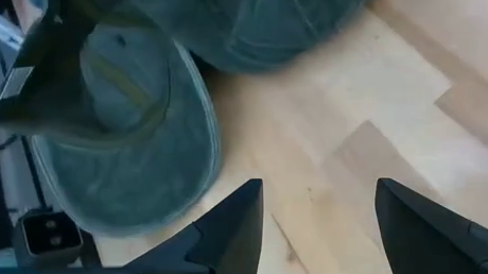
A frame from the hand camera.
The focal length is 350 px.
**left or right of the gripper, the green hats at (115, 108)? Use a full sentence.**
In this image, the green hats at (115, 108) sits on the gripper's left.

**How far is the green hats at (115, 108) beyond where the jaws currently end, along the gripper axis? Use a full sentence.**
The forward distance from the fingertips along the approach axis to the green hats at (115, 108) is 20.8 centimeters.

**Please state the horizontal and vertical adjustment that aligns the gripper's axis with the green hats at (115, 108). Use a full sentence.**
In the end effector's frame, pointing the fingers straight at the green hats at (115, 108) calls for a shift of 17.4 centimeters to the left and 2.8 centimeters down.

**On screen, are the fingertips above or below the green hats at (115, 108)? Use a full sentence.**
In the photo, the fingertips are below the green hats at (115, 108).

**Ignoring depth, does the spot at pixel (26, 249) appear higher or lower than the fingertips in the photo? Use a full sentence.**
The spot at pixel (26, 249) is lower in the photo.

